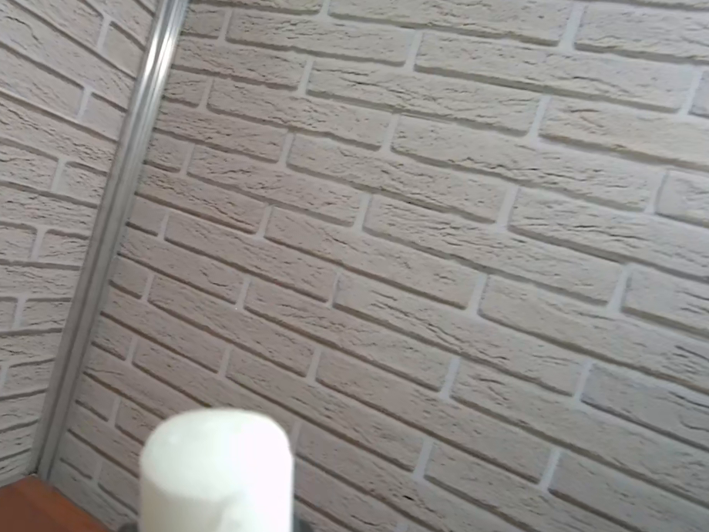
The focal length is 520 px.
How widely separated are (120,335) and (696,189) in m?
0.695

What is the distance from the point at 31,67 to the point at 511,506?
704 millimetres

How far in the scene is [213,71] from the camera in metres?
0.711

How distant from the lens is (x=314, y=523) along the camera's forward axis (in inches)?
26.04

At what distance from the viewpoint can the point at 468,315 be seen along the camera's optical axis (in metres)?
0.632

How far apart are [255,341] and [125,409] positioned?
23.5cm

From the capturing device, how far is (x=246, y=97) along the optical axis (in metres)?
0.697

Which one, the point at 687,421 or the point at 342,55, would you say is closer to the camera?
the point at 687,421

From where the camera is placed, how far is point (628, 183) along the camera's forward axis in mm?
606

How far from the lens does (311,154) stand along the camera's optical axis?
0.673 m

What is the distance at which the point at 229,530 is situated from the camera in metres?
0.069

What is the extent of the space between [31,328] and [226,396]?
294 millimetres

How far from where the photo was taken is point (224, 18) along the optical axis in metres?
0.710

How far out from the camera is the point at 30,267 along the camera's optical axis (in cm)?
61.8

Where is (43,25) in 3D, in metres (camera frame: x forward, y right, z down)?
(0.529, -0.360, -0.264)

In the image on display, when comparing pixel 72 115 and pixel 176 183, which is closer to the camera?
pixel 72 115

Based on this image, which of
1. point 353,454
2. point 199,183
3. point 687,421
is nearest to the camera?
point 687,421

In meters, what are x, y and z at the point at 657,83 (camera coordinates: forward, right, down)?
(0.603, 0.281, -0.169)

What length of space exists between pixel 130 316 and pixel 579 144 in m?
0.597

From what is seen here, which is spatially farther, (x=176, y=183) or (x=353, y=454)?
(x=176, y=183)

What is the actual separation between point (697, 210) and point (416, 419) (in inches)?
13.00

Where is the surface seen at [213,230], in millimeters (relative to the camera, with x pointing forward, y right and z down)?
(703, -201, -45)

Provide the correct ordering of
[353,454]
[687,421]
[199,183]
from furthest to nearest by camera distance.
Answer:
[199,183], [353,454], [687,421]
